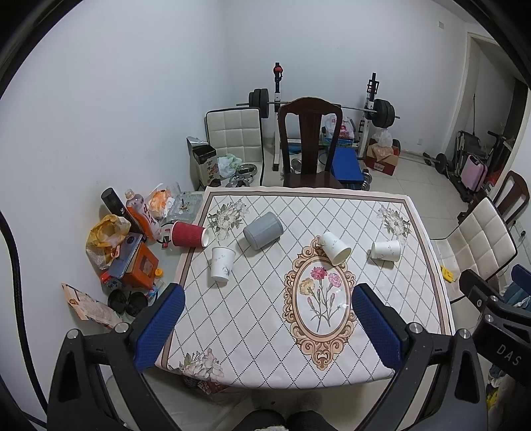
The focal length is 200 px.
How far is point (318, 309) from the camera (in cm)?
50.9
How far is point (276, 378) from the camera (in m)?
0.395
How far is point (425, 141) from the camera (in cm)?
207.0
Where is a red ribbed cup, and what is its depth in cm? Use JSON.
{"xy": [188, 234], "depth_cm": 61.5}
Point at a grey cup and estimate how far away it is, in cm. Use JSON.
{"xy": [263, 230], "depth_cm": 60.3}
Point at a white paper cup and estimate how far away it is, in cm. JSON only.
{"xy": [221, 264], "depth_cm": 55.2}
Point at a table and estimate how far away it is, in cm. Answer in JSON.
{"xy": [415, 298], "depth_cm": 48.6}
